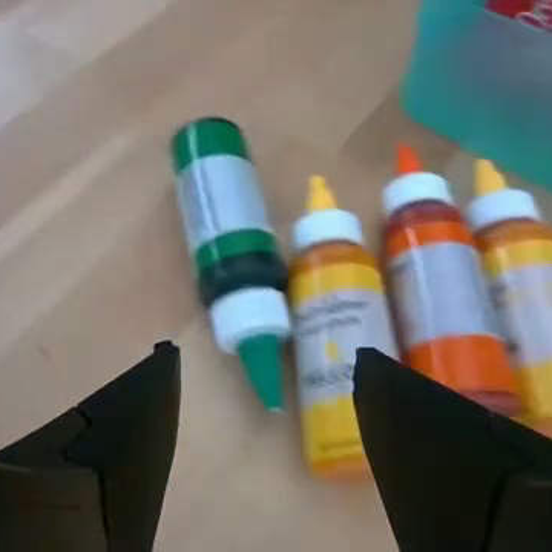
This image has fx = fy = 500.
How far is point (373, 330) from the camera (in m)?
0.165
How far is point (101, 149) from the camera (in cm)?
24.7
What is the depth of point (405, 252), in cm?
18.7
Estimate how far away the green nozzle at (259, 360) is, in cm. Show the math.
Physical size ≈ 2.3 cm
Edge pixels: (258, 336), (262, 402)
Size in pixels = √((262 - 258)² + (402 - 336)²) = 66 px
Depth = focal length × physical size / size in pixels = 500 × 2.3 / 66 = 17.4 cm
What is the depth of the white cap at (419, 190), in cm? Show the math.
Physical size ≈ 2.6 cm
Edge pixels: (384, 197), (449, 185)
Size in pixels = √((449 - 384)² + (197 - 185)²) = 66 px
Depth = focal length × physical size / size in pixels = 500 × 2.6 / 66 = 19.7 cm
